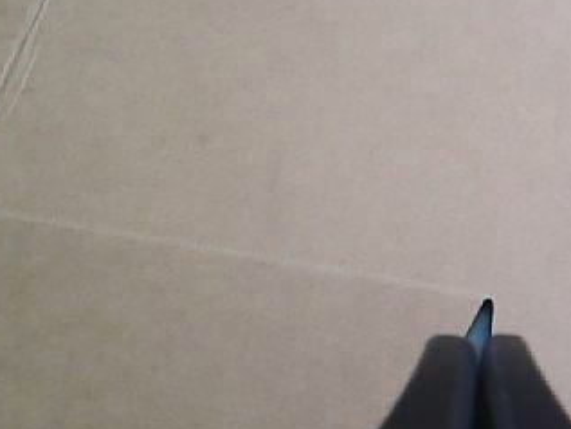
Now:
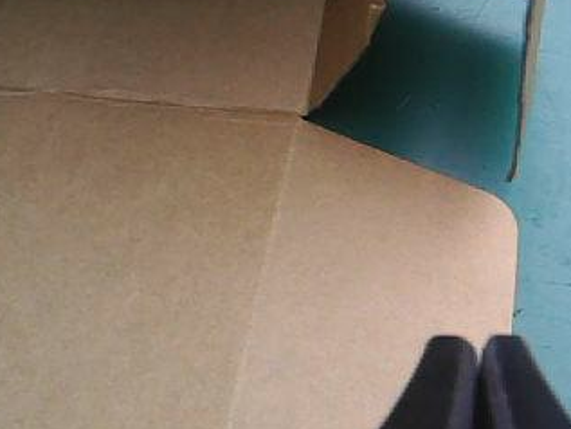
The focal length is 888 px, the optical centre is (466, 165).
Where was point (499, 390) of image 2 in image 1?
on the gripper
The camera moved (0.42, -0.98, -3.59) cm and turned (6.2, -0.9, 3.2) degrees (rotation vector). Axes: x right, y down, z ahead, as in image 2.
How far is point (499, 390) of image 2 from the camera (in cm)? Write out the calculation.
In image 1: it moves with the camera, so can't triangulate
Depth by eye ≈ 10.1 cm
